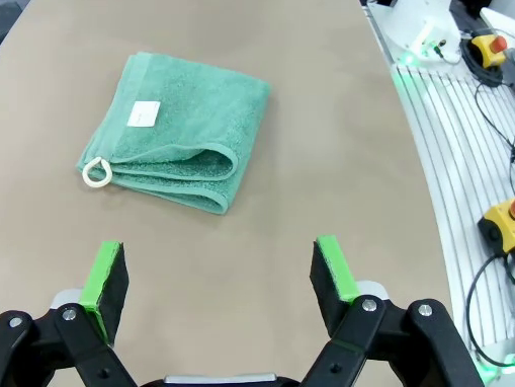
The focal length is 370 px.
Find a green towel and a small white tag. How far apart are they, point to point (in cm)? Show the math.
Green towel: at (189, 159), depth ≈ 36.9 cm
Small white tag: at (144, 110), depth ≈ 39.4 cm
Gap across the image ≈ 7.4 cm
Depth gap = 39.4 - 36.9 = 2.5 cm
Straight-line distance = sqrt(gap across the image^2 + depth gap^2) = sqrt(7.4^2 + 2.5^2) = 7.8 cm
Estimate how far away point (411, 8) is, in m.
0.686
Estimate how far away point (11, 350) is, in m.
0.075
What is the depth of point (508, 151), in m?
0.619
